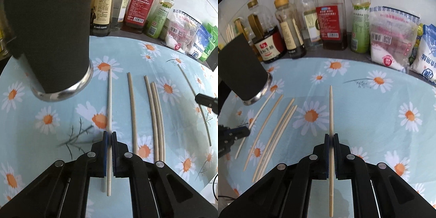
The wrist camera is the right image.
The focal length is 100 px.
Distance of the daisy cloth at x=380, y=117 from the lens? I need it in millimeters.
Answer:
159 mm
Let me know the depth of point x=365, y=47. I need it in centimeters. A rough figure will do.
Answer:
23 cm
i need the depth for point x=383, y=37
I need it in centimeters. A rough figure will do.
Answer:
16 cm
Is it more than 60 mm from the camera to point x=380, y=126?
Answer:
yes
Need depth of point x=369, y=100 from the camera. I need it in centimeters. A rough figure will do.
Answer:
18 cm
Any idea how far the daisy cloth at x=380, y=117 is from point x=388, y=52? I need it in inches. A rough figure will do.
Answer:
6 in
